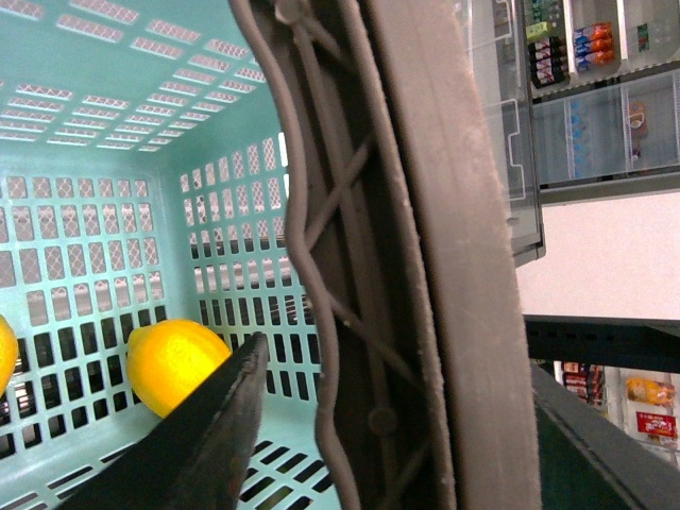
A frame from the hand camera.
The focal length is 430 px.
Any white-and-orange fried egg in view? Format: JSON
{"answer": false}
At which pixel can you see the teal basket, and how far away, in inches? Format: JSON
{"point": [96, 245], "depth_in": 11.7}
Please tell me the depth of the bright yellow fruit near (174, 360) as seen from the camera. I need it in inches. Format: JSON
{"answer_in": 11.5}
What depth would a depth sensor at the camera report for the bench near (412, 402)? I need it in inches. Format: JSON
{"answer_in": null}
